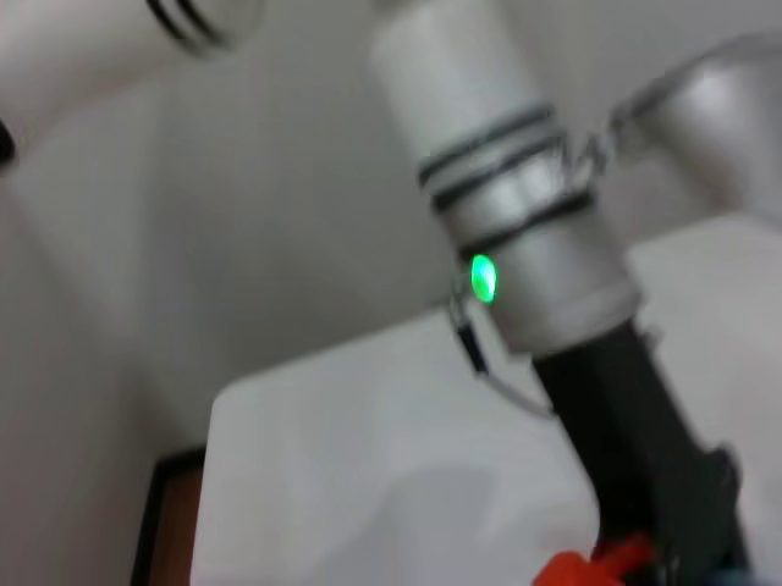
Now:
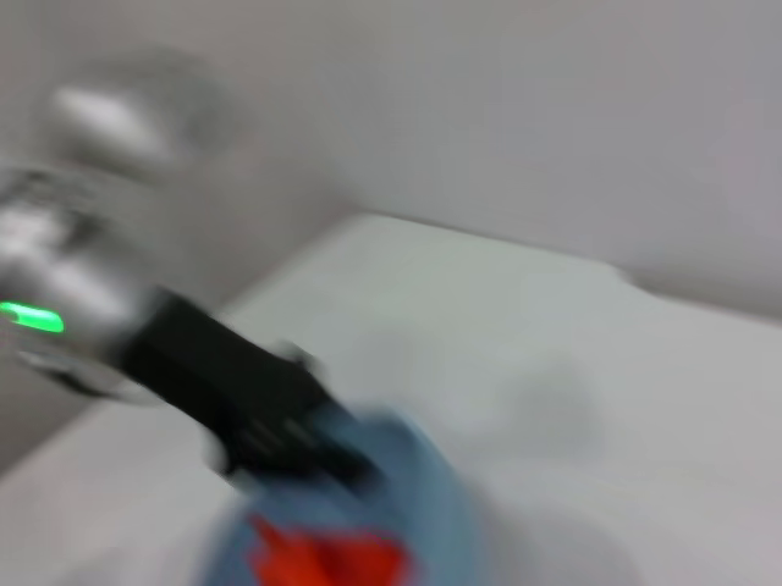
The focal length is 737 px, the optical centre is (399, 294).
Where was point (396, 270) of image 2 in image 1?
[733, 266]
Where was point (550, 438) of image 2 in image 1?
out of view
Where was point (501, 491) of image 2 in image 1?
out of view
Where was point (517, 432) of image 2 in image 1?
out of view
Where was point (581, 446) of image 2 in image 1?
out of view
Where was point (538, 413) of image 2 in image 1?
out of view
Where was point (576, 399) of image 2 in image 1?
out of view
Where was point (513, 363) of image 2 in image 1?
out of view
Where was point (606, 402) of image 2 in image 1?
out of view
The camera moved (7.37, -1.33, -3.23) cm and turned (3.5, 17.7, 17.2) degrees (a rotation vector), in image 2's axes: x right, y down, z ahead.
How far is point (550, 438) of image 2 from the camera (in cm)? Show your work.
Same point in image 1: out of view, so can't triangulate
Depth ≈ 47.6 cm
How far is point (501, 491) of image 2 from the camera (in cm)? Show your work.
Same point in image 1: out of view, so can't triangulate
Depth ≈ 45.4 cm
